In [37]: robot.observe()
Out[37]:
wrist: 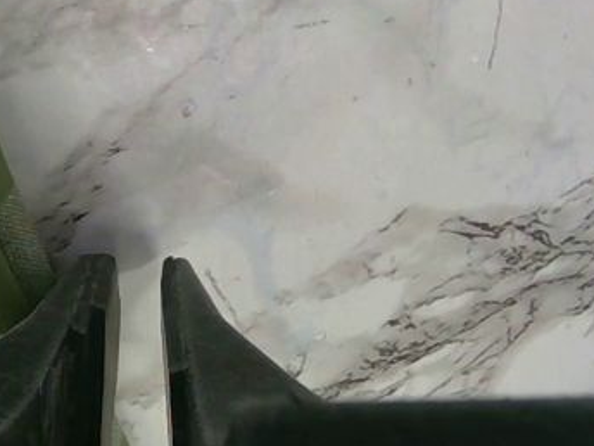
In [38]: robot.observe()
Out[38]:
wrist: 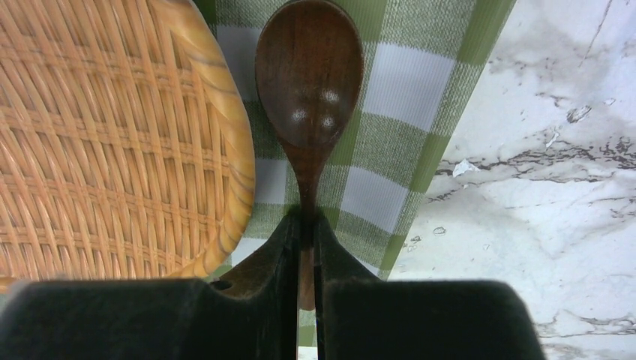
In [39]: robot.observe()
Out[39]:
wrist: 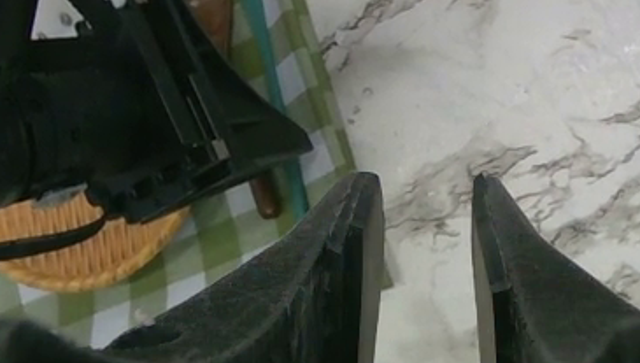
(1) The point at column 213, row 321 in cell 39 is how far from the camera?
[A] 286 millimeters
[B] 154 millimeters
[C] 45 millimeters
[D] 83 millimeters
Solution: D
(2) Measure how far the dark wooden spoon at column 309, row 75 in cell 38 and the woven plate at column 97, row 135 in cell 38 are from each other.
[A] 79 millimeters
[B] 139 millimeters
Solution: A
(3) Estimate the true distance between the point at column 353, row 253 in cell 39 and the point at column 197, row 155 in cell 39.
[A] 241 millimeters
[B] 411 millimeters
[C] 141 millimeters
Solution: A
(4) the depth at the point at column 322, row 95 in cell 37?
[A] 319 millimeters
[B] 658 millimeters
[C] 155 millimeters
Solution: C
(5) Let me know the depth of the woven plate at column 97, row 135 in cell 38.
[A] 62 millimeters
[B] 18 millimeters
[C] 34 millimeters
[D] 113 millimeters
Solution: D
